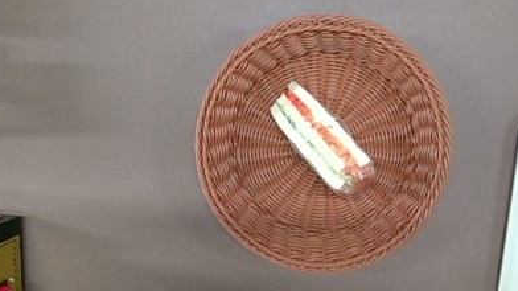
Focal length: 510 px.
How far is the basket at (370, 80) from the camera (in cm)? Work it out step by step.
True span: about 29.1 cm
Opposite edges: (323, 15), (323, 271)
Span in pixels = 271 - 15 = 256 px
Depth = focal length * true span / span in pixels = 510 * 29.1 / 256 = 58.0 cm
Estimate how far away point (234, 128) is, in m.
0.622
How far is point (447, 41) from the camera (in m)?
0.609
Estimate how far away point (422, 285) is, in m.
0.674
